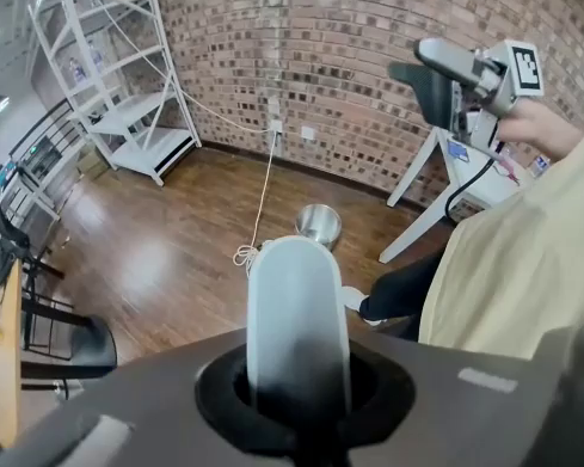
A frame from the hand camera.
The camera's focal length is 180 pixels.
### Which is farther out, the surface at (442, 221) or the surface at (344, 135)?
the surface at (442, 221)

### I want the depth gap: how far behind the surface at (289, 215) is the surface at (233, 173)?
around 0.20 m

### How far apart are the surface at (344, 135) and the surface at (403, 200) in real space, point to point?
around 0.69 m

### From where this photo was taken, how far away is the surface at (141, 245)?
around 1.13 m

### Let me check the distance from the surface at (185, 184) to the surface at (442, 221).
around 2.20 m

